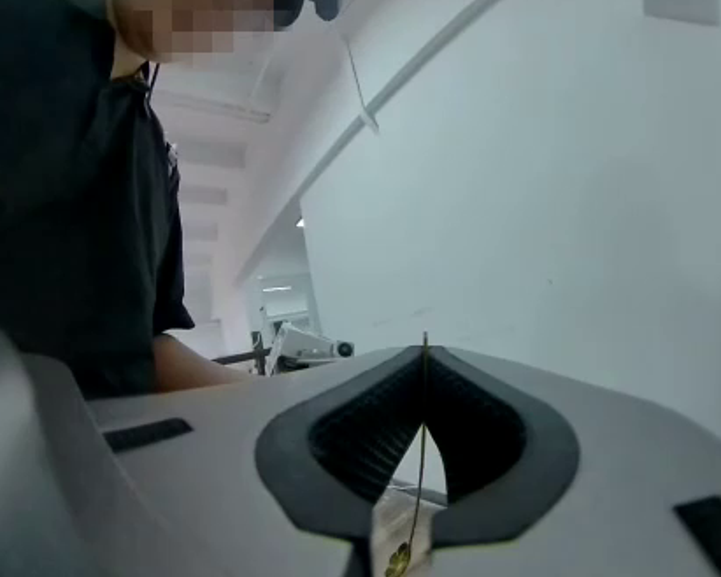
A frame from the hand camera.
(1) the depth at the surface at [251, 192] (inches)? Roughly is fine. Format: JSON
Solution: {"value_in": 125}
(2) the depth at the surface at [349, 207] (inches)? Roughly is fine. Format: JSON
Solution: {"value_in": 60}
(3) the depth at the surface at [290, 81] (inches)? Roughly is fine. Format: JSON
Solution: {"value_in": 85}
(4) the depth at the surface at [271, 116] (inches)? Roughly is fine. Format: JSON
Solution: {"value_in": 103}
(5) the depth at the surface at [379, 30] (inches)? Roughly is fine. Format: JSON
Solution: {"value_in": 43}
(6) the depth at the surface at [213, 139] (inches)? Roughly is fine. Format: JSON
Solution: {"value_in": 125}
